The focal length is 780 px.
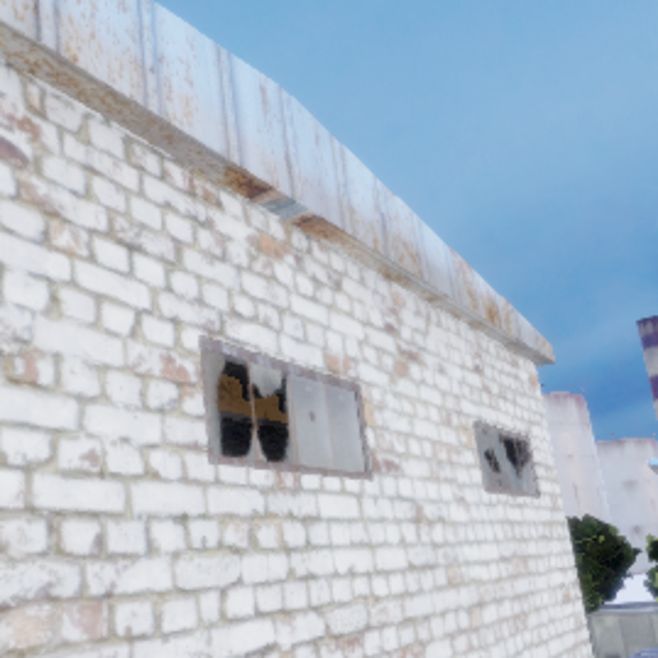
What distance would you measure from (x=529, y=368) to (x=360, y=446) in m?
7.69

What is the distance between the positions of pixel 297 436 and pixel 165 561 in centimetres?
1188

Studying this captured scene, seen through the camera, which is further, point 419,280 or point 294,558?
point 419,280

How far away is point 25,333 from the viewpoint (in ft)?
15.1

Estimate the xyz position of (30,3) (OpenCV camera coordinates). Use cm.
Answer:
(-196, -212, 497)

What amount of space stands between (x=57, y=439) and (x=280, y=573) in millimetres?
2578

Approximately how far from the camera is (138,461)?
205 inches

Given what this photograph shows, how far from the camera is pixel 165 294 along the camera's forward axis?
5.97 m

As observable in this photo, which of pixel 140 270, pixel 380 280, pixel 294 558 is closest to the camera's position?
pixel 140 270

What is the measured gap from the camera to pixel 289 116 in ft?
26.6

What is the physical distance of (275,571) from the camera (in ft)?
20.8

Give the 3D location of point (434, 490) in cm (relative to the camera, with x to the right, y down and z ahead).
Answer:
(121, 199, 981)

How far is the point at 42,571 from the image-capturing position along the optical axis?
4243 millimetres

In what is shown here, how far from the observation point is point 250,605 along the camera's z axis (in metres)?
5.93

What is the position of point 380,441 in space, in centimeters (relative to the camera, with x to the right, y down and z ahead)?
(51, 126, 879)

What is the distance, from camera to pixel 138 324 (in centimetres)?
559

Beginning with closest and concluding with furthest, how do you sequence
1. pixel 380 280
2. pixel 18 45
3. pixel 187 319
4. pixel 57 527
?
1. pixel 57 527
2. pixel 18 45
3. pixel 187 319
4. pixel 380 280

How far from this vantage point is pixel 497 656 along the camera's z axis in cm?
1030

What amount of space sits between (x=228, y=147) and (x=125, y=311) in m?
2.03

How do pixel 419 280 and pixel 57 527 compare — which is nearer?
pixel 57 527

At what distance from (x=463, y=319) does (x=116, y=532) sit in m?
8.32

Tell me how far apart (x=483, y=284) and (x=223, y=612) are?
8312 mm
